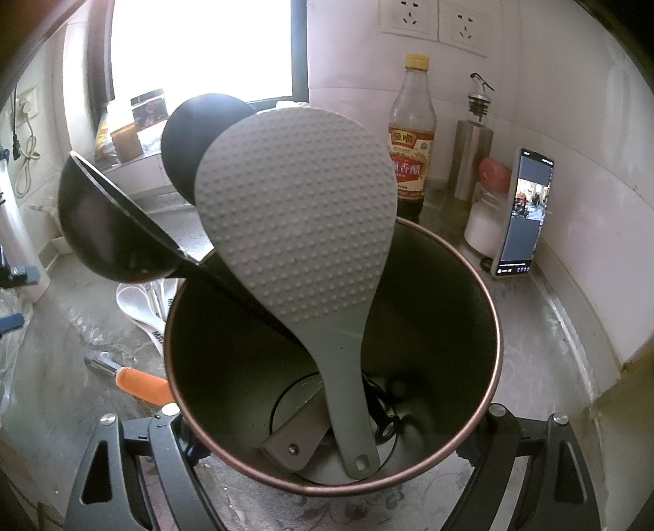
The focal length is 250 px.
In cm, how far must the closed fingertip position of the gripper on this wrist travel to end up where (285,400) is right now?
3.9

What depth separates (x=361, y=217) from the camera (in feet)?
0.224

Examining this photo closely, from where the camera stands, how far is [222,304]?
0.094 metres

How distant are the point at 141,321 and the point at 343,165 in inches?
10.09

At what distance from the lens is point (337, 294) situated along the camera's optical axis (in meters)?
0.072

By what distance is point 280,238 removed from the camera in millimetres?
64

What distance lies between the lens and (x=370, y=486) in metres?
0.043

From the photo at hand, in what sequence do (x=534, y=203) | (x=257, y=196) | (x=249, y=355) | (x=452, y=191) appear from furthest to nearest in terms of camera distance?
(x=452, y=191) → (x=534, y=203) → (x=249, y=355) → (x=257, y=196)

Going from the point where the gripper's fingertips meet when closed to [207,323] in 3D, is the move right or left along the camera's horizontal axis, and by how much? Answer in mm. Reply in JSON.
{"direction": "left", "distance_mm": 49}

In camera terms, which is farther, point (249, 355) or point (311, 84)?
point (311, 84)

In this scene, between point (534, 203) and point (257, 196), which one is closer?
point (257, 196)

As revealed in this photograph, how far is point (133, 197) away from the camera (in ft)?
1.300

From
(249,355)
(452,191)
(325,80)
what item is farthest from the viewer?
(452,191)

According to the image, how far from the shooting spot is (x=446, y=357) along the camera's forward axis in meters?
0.099

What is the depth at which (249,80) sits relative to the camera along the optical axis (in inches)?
14.96

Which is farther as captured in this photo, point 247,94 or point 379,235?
point 247,94

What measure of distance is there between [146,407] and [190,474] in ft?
0.572

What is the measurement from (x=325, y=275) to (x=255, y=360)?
0.068 m

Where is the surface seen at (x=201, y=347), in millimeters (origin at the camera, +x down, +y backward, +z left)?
(23, -85, 49)

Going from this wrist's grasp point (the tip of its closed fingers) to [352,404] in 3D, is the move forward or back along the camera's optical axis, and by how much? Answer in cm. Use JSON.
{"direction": "back", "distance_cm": 5.2}

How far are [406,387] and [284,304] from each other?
0.095 metres

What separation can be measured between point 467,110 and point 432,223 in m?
0.205

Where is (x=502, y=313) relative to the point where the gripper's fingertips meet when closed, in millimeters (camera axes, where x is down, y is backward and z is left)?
(-6, -106, -192)

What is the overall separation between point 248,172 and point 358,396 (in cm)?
7.5

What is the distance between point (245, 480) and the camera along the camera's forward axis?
4.98 inches

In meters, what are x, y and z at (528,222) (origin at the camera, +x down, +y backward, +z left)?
(-0.077, -0.231, -0.242)

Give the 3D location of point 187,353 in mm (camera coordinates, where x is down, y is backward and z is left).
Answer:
(24, -76, 50)
